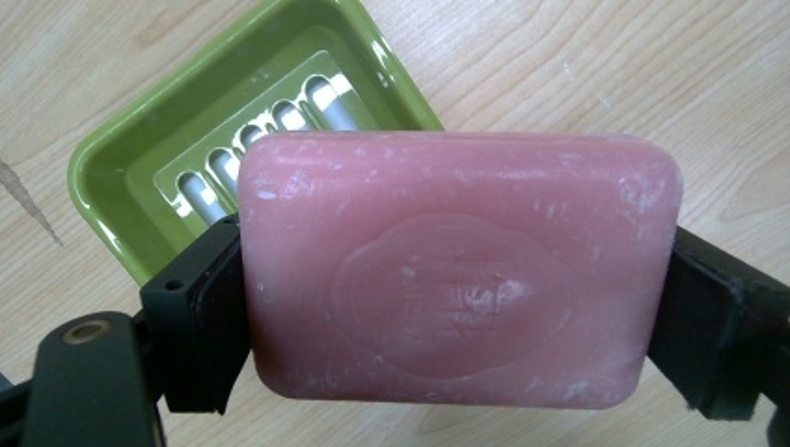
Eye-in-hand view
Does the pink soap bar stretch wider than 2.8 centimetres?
yes
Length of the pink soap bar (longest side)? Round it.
7 centimetres
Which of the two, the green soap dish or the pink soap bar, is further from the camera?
the green soap dish
